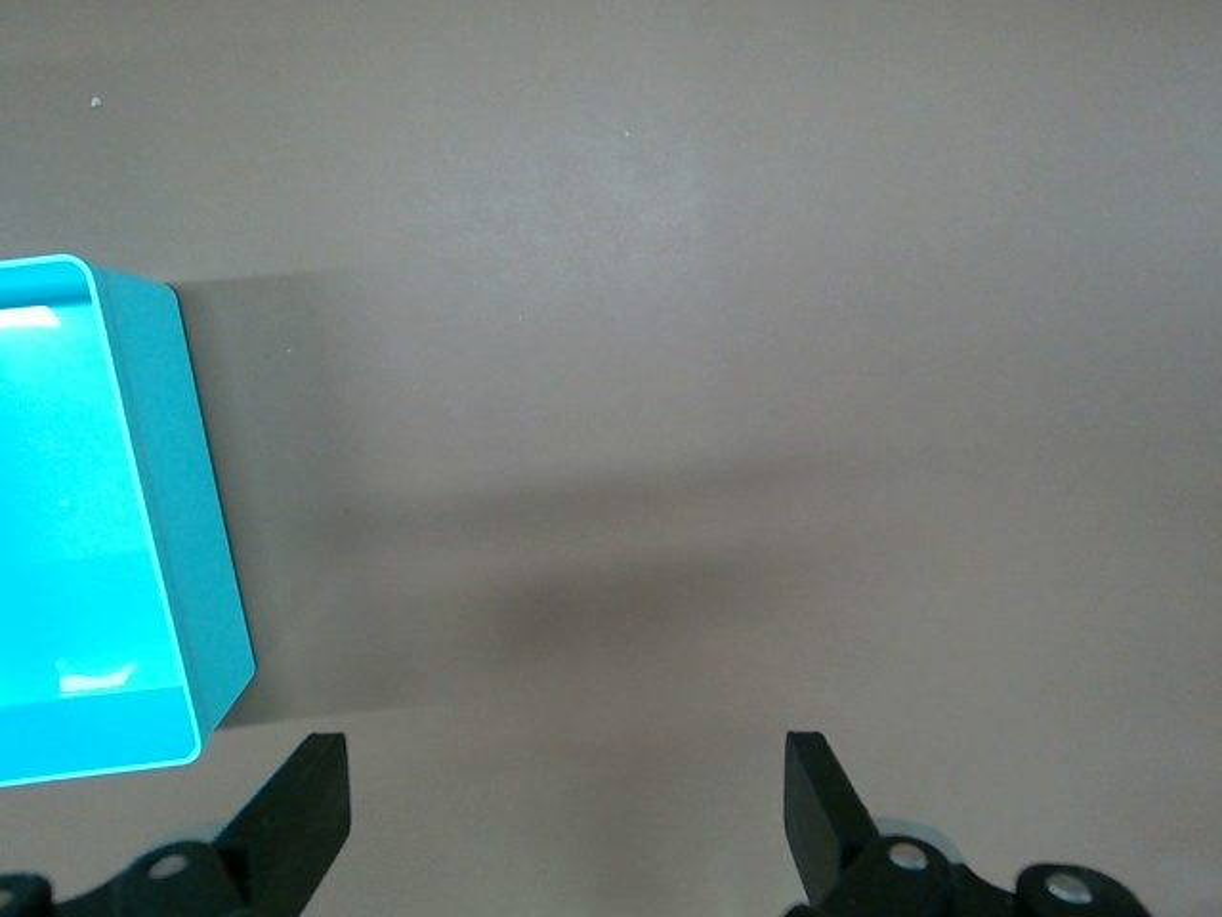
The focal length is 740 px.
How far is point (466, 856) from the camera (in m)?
0.61
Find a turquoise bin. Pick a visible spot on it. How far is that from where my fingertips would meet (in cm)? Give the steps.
Where the fingertips would meet: pixel (570, 746), depth ≈ 16.4 cm
Turquoise bin: pixel (125, 640), depth ≈ 56.7 cm
Forward = object depth - fingertip depth = 56.7 - 16.4 = 40.3 cm
Right of the fingertips ≈ -37.0 cm
Down from the fingertips ≈ 7.2 cm
Distance = sqrt(forward^2 + right^2 + down^2) = sqrt(40.3^2 + (-37.0)^2 + 7.2^2) = 55.2 cm
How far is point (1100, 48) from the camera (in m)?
0.50
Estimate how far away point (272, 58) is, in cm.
48.7
